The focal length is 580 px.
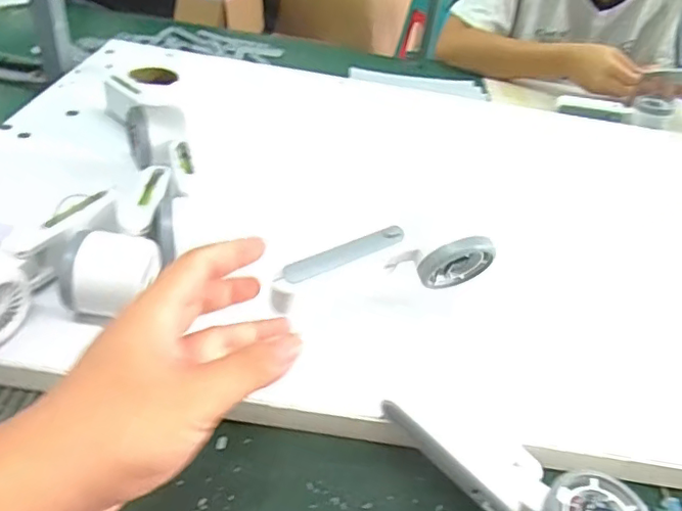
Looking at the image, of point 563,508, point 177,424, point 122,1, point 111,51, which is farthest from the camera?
point 122,1

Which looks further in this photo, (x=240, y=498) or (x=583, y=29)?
(x=583, y=29)

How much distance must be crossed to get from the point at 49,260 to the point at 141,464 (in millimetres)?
249

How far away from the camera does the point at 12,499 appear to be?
0.696 ft

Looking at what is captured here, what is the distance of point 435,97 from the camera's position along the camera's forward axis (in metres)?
0.875

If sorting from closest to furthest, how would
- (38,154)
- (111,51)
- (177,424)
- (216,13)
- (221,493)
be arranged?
1. (177,424)
2. (221,493)
3. (38,154)
4. (111,51)
5. (216,13)

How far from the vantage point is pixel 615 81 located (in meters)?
0.902

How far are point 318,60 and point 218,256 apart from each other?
2.445 feet

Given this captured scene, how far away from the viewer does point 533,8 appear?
1.077 m

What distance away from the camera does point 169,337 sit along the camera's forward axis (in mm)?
274

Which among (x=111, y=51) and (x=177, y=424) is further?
(x=111, y=51)

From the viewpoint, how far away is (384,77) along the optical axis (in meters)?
0.962

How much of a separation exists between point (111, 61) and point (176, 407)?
2.248ft

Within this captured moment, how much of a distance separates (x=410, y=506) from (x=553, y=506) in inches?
3.48

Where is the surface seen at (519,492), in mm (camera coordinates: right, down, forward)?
(107, 142, 346)

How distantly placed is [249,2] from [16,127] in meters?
2.243

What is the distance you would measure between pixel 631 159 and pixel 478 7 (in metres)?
0.403

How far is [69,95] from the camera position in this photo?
0.697 metres

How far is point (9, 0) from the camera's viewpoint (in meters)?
1.028

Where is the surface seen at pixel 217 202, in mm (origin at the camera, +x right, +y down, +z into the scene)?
(-106, -45, 493)

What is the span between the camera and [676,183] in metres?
0.828

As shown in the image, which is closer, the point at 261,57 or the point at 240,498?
the point at 240,498

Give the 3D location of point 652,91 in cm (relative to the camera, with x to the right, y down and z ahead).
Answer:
(51.4, -27.1, 94.9)
